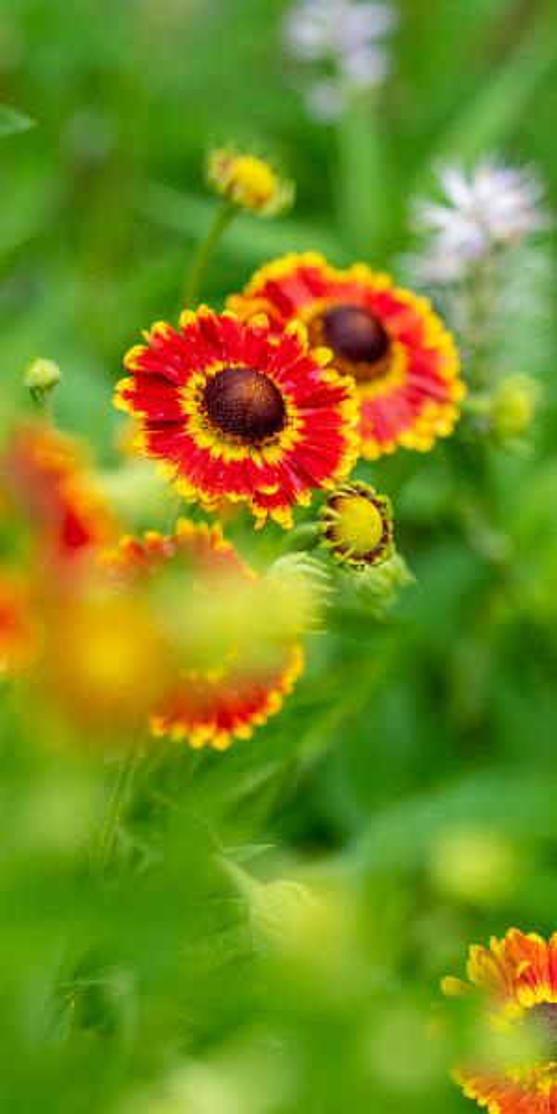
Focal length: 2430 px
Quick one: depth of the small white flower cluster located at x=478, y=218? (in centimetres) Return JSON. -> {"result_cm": 59}
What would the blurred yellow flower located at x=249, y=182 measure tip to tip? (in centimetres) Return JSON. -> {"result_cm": 2}
